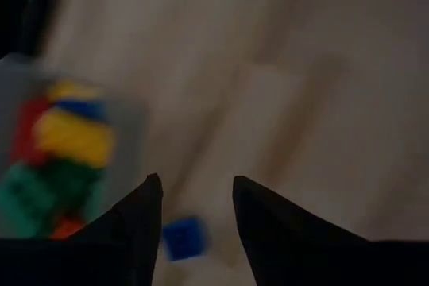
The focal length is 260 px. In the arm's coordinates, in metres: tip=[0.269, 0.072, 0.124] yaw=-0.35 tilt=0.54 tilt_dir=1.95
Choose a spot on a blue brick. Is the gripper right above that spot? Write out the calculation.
Blue brick: at (184, 237)
Where the gripper would land: (242, 172)
Gap right in the image ≈ -0.050 m
Gap up in the image ≈ -0.058 m
Image right, in the arm's axes = (cos(yaw), sin(yaw)) = (cos(-0.35), sin(-0.35)) = (0.939, -0.343)
Image up, in the arm's axes = (-sin(yaw), cos(yaw)) = (0.343, 0.939)
Move = gap right × image right + gap up × image up = -0.050 × (0.939, -0.343) + (-0.058) × (0.343, 0.939) = (-0.067, -0.037) m
Goal = tip + move = (0.269, 0.072) + (-0.067, -0.037) = (0.202, 0.035) m
Length of the move = √((-0.067)² + (-0.037)²) = 0.077 m
Lined up (within 0.02 m)? 0.077 ≥ 0.02, so no
